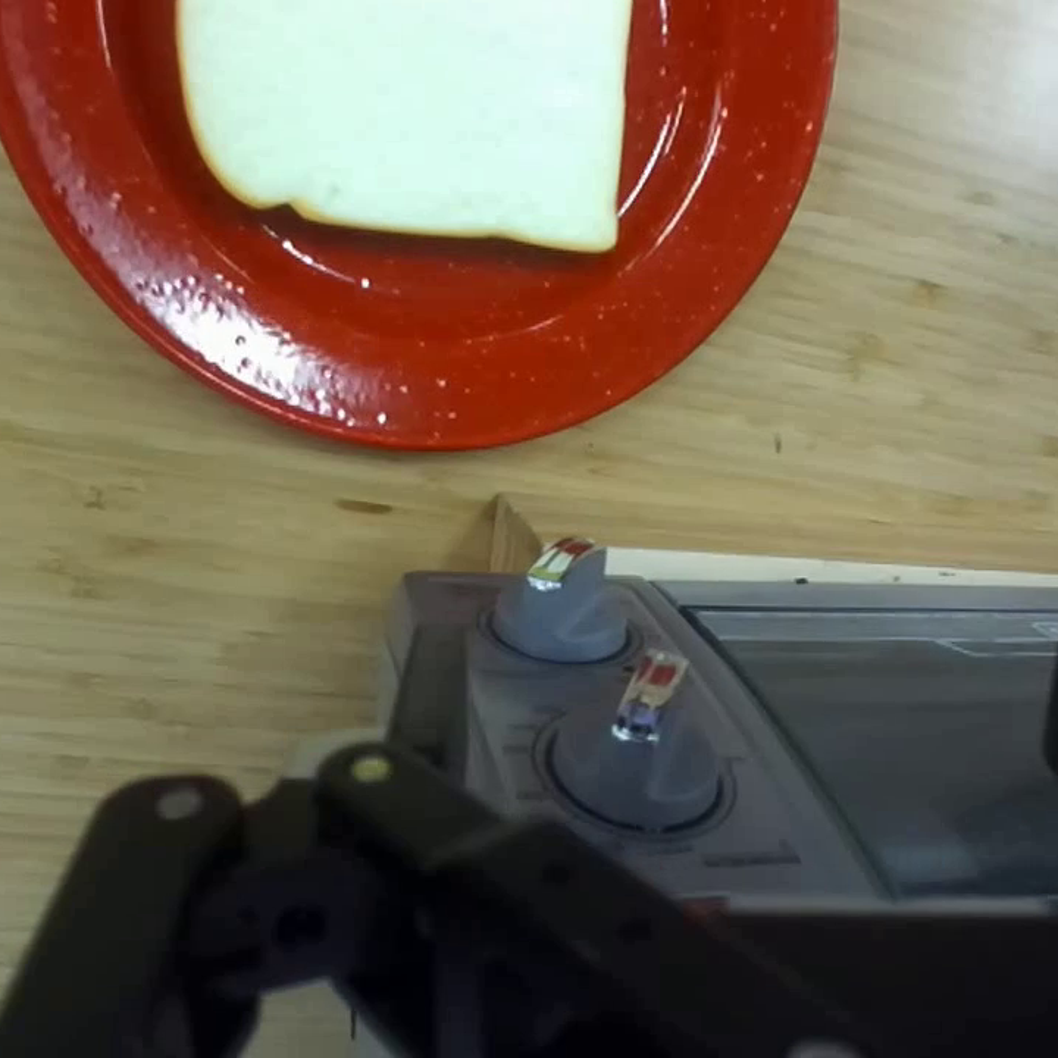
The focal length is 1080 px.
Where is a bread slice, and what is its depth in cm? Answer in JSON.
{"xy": [398, 115], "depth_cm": 32.0}
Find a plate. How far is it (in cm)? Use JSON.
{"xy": [398, 340], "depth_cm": 34.9}
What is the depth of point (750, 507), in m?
0.41
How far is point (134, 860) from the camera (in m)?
0.10
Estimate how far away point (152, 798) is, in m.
0.11
